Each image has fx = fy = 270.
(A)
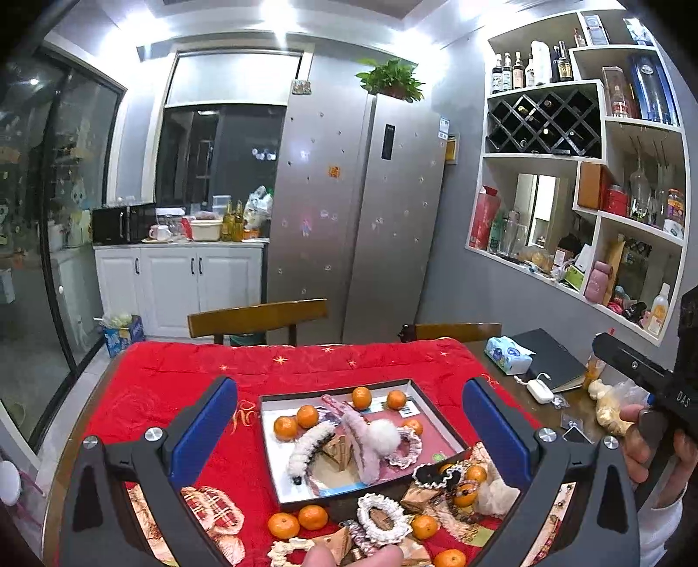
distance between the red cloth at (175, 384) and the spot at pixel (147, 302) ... 60 inches.
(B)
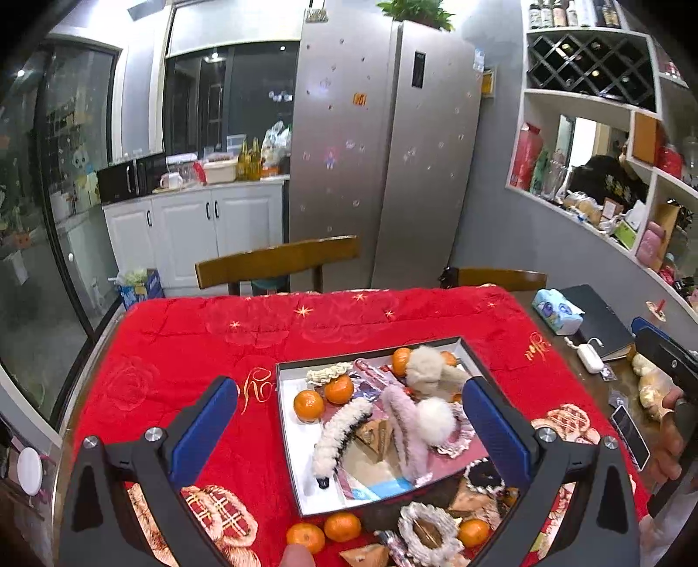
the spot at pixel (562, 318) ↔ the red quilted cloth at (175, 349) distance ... 34 inches.
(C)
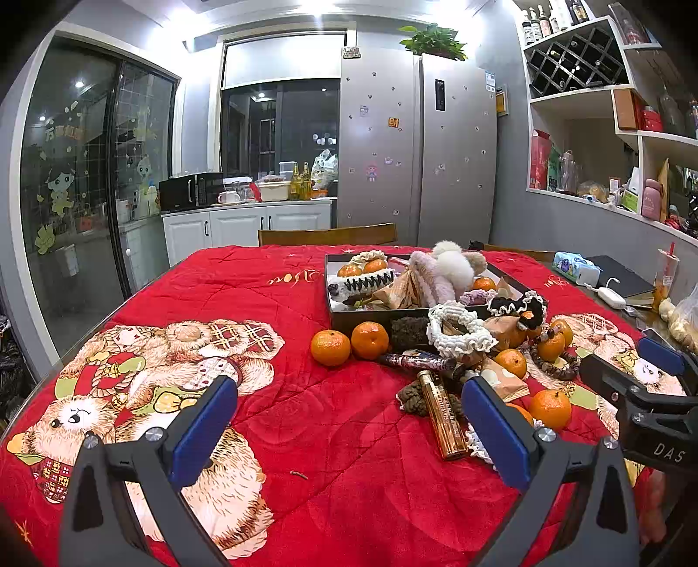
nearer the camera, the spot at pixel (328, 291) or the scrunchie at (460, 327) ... The scrunchie at (460, 327).
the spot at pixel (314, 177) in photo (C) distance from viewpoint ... 70 inches.
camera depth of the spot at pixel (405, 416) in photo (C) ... 8 inches.
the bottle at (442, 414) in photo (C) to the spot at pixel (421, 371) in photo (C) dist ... 2 inches.
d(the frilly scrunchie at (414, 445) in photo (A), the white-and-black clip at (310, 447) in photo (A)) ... 7 inches.
